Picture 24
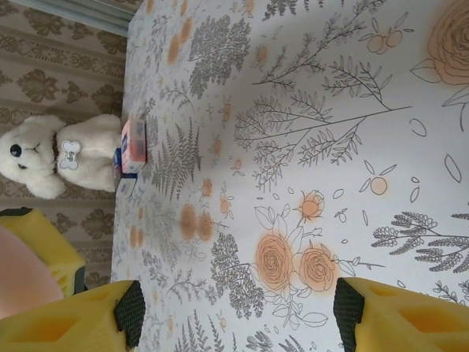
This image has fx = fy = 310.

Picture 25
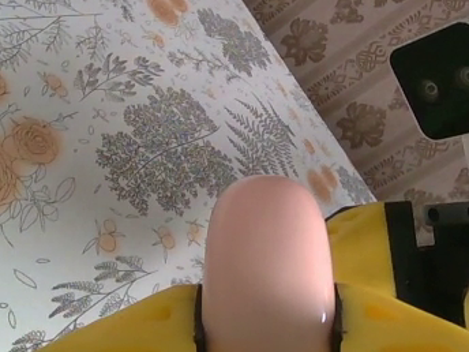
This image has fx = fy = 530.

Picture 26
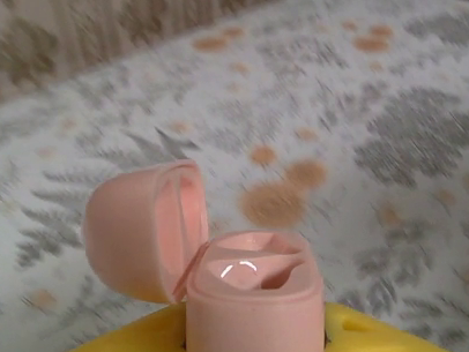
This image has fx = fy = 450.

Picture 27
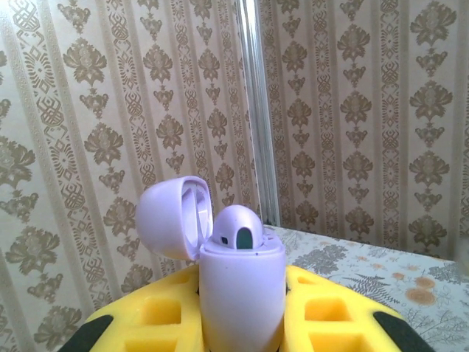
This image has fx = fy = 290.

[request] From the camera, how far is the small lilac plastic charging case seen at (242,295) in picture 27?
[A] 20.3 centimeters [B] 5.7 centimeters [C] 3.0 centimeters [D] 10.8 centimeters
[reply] B
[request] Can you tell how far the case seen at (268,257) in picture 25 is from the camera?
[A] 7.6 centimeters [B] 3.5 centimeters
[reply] A
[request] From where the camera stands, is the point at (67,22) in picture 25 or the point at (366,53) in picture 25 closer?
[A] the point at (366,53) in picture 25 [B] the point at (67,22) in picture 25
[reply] B
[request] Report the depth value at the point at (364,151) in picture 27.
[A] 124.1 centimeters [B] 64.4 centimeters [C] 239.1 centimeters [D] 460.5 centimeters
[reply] B
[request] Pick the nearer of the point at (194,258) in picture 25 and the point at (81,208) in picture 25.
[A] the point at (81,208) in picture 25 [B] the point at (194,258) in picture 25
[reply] A
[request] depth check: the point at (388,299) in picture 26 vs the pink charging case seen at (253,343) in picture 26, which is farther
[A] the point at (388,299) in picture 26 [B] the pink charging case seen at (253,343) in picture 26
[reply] A
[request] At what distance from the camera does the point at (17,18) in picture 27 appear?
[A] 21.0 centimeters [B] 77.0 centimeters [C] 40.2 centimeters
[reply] C
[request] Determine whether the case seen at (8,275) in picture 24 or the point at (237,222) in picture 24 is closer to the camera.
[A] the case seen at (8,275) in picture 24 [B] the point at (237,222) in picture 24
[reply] A
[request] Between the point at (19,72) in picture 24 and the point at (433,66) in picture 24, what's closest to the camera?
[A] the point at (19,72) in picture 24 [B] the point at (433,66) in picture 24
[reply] B
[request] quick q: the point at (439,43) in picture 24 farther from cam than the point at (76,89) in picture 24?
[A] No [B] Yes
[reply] A
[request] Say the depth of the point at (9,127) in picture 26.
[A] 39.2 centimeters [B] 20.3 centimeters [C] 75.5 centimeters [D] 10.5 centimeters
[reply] A
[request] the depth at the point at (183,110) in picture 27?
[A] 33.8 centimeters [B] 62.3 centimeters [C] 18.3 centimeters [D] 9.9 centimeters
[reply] B
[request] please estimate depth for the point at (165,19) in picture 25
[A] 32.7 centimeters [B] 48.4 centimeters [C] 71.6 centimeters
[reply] B
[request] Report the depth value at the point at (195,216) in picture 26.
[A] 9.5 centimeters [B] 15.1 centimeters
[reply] A
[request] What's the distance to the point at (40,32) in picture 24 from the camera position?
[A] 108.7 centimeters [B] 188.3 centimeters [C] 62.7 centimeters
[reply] C
